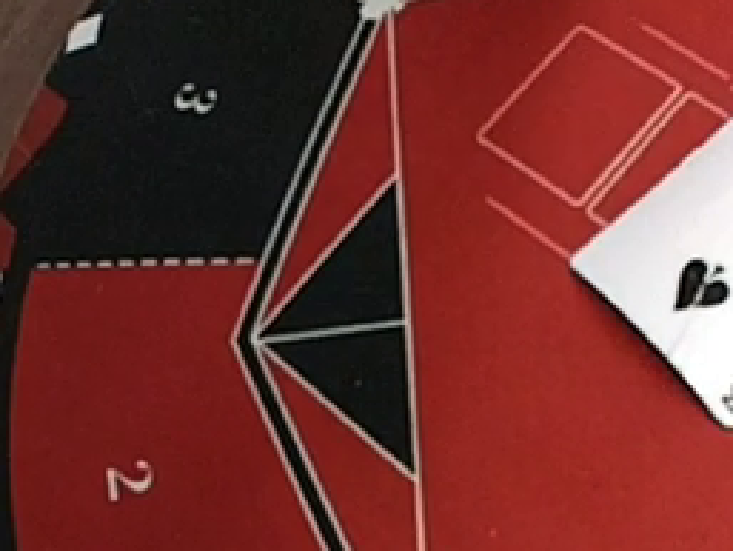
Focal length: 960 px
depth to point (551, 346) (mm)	231
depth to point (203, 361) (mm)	257
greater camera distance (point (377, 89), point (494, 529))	point (377, 89)
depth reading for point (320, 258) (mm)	258
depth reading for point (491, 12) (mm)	271
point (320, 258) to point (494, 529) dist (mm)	86
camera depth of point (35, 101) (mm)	312
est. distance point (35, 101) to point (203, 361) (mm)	121
